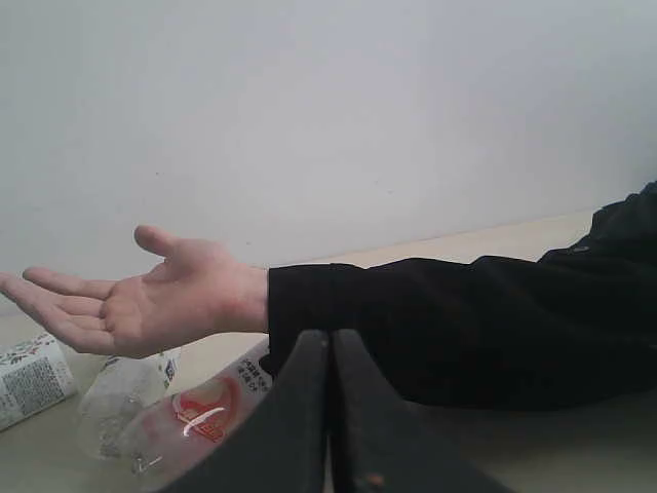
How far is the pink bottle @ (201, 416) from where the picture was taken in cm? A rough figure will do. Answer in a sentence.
I'd estimate 34 centimetres.
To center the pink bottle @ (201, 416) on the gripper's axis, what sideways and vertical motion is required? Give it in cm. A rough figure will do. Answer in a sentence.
Move the gripper 8 centimetres left and 17 centimetres down.
